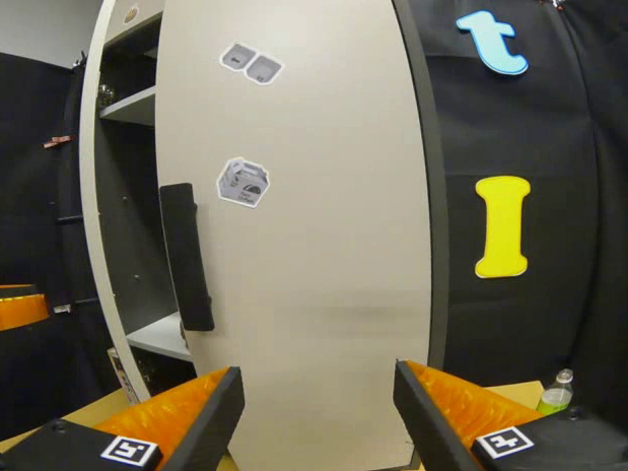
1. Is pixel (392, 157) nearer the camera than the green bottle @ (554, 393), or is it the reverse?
pixel (392, 157)
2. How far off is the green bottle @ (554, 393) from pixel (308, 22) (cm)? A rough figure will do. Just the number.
71
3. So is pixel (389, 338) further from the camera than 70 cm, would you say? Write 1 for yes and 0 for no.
0
